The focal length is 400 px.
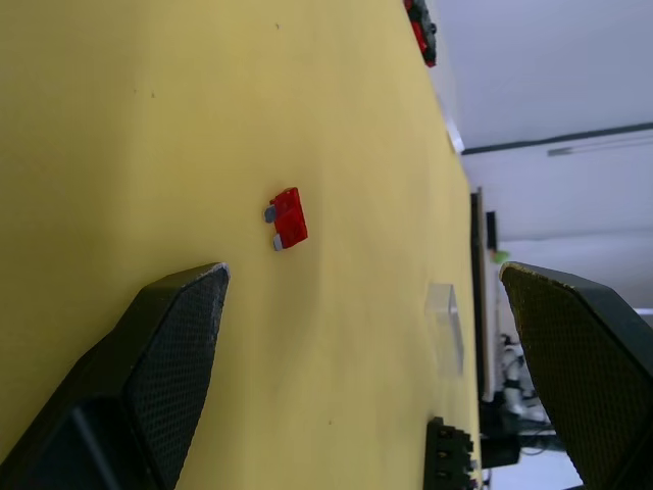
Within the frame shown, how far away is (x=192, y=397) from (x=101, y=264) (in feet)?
0.101

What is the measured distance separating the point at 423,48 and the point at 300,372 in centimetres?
39.9

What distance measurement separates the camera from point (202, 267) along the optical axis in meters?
0.092

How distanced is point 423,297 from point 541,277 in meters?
0.272

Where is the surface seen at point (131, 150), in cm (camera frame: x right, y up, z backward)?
(-4.1, 2.0, -8.4)

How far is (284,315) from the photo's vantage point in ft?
0.431

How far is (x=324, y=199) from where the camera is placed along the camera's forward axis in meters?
0.168

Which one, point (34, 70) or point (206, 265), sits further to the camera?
point (206, 265)

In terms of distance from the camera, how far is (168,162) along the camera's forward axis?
0.093 metres

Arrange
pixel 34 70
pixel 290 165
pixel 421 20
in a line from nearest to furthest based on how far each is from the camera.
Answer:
pixel 34 70
pixel 290 165
pixel 421 20

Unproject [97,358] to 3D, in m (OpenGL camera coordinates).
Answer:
(-0.034, -0.017, -0.059)

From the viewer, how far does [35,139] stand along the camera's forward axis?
6.9cm

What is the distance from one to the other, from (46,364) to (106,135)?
0.044 meters

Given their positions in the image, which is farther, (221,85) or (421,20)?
(421,20)

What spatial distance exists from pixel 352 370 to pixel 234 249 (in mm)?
97

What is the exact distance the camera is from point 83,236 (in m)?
0.075

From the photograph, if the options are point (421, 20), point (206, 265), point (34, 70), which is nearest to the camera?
point (34, 70)

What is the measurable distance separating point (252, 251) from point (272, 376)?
38 millimetres

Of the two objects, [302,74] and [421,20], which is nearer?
[302,74]

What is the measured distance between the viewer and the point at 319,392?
0.150 meters

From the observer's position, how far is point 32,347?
66 millimetres

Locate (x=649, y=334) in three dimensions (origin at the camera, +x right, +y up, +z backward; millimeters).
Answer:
(50, -14, -62)

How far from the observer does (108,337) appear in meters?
0.063
